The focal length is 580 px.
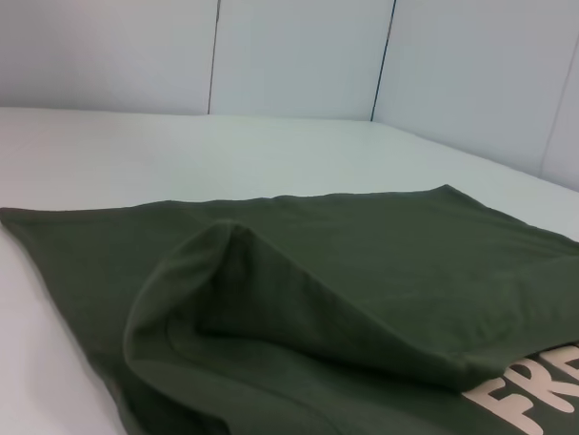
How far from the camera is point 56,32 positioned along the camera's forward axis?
0.82 m

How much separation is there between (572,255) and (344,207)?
8.69 inches

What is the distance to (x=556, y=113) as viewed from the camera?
0.91 metres

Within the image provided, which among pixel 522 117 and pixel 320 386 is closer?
pixel 320 386

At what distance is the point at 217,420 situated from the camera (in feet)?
0.82

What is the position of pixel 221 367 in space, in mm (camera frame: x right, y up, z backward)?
(-35, -77, -299)

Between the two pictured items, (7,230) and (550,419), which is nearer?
(550,419)

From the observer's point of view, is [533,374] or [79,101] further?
[79,101]

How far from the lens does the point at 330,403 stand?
0.28 meters

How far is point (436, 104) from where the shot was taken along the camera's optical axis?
1.10 meters

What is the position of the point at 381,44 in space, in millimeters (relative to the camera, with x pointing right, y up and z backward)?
(185, 348, -1173)

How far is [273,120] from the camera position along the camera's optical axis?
3.406ft

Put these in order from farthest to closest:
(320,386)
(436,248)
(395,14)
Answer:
(395,14) > (436,248) > (320,386)

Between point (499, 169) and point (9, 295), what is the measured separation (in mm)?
788

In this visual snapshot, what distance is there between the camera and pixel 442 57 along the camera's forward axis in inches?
42.55

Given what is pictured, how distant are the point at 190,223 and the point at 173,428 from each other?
263 millimetres

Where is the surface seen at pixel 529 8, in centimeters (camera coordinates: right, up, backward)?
(38.2, 33.3, -93.4)

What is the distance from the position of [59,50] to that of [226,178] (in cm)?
36.7

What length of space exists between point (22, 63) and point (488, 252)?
0.66 meters

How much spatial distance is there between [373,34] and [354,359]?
952 millimetres

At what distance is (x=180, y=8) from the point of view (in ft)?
2.98

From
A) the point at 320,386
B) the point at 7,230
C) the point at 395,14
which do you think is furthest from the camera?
the point at 395,14

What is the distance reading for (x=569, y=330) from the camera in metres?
0.41
